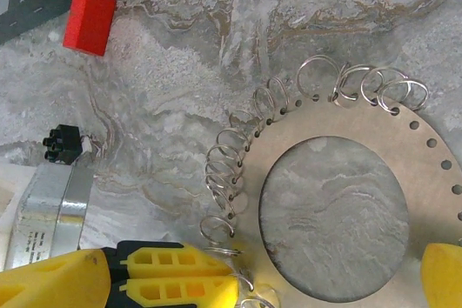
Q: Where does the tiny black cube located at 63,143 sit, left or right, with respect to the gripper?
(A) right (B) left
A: B
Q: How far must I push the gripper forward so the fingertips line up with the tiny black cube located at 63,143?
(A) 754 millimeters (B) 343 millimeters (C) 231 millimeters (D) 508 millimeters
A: C
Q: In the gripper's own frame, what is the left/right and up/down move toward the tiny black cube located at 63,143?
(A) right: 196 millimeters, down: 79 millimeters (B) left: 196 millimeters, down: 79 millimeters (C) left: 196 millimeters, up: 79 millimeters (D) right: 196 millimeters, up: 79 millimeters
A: B
